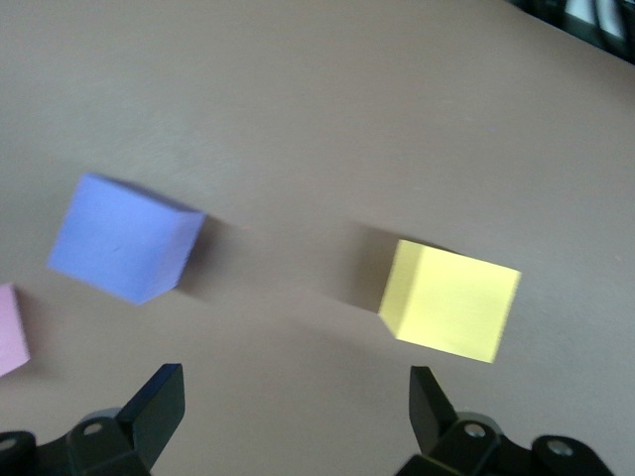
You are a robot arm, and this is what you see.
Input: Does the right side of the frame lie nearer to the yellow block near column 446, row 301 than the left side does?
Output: Yes.
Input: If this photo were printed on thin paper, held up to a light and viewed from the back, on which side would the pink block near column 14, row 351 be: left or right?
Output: Right.
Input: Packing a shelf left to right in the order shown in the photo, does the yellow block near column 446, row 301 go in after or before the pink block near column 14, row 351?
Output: After.
